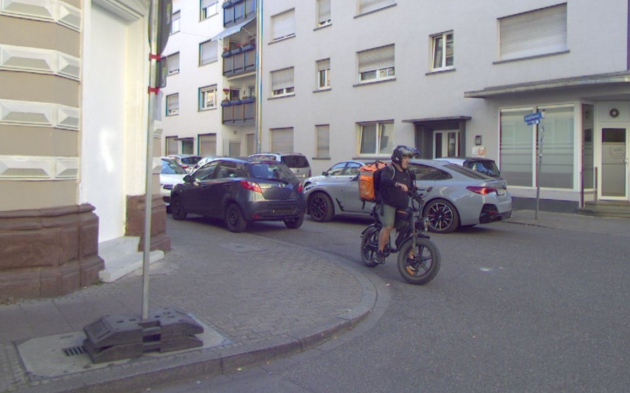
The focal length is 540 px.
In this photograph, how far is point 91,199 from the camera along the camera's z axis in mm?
6814

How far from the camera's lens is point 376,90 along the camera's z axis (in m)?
21.0

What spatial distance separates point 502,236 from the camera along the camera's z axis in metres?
10.3

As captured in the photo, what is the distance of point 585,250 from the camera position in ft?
29.7

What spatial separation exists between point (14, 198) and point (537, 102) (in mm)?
14596

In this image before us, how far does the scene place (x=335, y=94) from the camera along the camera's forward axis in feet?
75.4

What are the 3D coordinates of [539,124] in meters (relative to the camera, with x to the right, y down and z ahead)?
(5.53, -1.75, 13.77)

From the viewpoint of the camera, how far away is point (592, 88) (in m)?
14.8

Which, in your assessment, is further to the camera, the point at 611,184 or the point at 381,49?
the point at 381,49

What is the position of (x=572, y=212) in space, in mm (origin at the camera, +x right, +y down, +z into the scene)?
(6728, 359, 14899)

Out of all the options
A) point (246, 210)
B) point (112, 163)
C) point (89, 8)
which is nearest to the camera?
point (89, 8)

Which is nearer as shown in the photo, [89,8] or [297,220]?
[89,8]

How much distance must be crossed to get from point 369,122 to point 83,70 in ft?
54.1

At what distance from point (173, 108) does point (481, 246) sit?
30.9 m

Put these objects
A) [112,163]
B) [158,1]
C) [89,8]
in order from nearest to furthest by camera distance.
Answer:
1. [158,1]
2. [89,8]
3. [112,163]

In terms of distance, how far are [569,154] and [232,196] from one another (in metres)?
9.83

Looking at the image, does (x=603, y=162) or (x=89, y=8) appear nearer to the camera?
(x=89, y=8)

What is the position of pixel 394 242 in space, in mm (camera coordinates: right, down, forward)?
(1046, 581, 7352)

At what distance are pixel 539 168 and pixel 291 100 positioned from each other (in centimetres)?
1254

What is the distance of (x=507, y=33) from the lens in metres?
16.8

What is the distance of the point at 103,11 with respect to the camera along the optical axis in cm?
687

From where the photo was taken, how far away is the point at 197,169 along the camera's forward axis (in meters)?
12.3

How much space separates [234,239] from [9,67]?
16.2ft
